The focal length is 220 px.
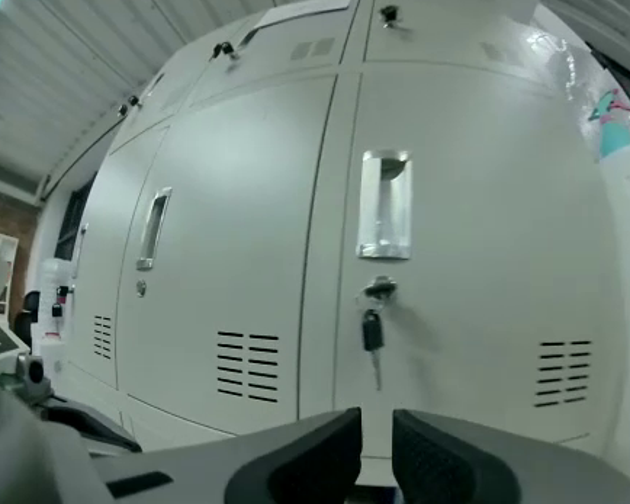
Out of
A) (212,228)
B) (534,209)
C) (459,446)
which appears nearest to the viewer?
(459,446)

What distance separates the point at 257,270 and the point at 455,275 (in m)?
0.172

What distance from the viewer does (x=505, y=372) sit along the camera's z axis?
0.361 ft

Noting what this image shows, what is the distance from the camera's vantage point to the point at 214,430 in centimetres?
18.1

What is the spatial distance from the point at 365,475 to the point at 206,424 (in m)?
0.170

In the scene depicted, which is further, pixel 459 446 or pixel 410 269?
pixel 410 269

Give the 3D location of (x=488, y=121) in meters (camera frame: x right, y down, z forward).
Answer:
(0.173, -0.153, 0.180)

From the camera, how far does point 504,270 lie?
0.439 ft

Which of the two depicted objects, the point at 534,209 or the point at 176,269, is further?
the point at 176,269

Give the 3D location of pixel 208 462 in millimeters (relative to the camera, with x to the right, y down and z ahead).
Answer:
(-35, 56, 44)

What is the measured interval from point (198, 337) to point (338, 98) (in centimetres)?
30.6

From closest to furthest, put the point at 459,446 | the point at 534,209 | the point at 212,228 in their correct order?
the point at 459,446 < the point at 534,209 < the point at 212,228

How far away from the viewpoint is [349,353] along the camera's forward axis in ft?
0.513

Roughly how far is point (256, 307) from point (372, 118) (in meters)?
0.223

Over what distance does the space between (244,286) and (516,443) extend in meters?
0.222

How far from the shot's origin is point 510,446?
36mm

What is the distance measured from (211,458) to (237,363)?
6.16 inches

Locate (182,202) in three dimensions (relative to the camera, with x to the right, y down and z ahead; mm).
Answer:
(-166, -65, 272)

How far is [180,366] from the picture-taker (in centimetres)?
21.2

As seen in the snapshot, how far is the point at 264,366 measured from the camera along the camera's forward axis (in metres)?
0.181

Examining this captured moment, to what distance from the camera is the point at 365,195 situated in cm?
19.3

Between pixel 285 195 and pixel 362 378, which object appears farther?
pixel 285 195

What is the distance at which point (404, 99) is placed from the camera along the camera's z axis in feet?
0.719
